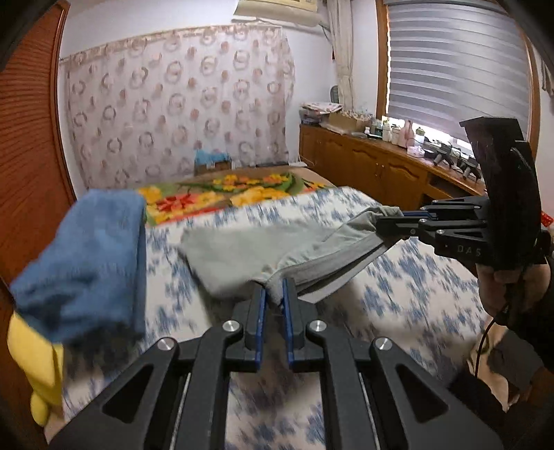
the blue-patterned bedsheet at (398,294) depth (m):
0.26
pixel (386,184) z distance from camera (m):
1.39
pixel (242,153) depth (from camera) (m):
2.07
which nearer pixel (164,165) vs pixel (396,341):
pixel (396,341)
